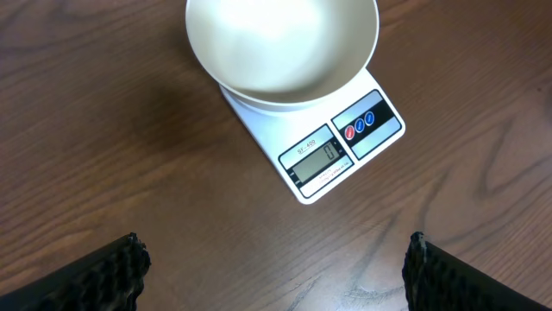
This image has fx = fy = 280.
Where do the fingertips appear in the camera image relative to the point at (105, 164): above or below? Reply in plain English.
The fingertips appear below the point at (105, 164) in the camera image.
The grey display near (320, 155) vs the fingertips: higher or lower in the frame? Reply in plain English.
In the frame, the grey display near (320, 155) appears higher than the fingertips.
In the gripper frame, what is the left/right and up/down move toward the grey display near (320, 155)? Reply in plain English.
You'd move 4.6 centimeters to the right and 6.2 centimeters down.
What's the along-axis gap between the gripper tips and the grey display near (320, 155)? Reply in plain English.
Something like 20.4 centimeters.
